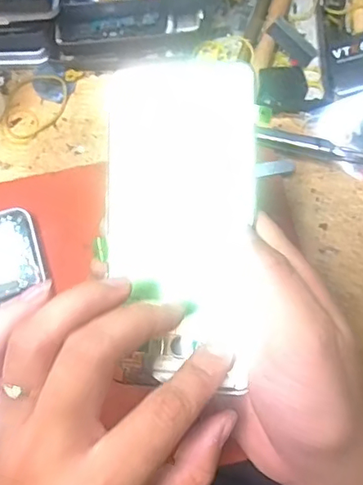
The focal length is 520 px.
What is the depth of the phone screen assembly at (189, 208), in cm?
25.6
